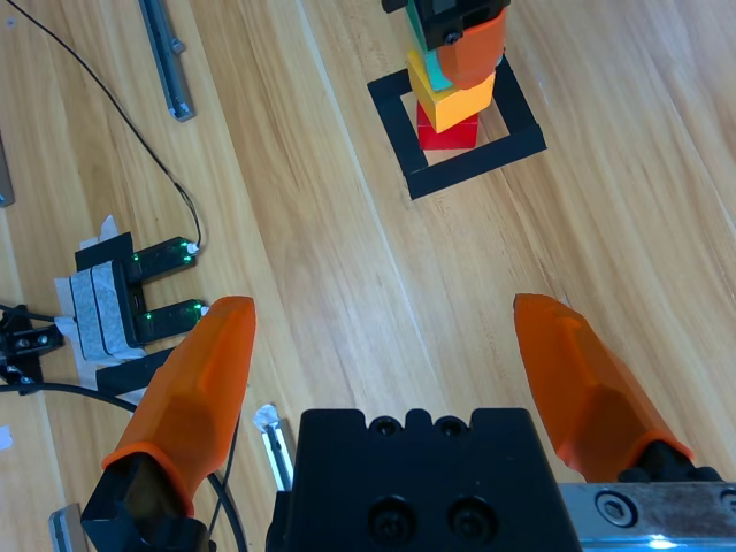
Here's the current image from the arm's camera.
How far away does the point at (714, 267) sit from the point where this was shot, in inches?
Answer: 11.4 inches.
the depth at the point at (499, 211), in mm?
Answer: 321 millimetres.
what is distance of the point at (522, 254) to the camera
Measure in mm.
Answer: 315 millimetres.
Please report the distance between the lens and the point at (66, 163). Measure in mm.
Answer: 396 millimetres.
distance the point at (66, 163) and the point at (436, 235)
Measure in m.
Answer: 0.333 metres.
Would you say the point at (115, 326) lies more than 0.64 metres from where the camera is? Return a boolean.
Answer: False
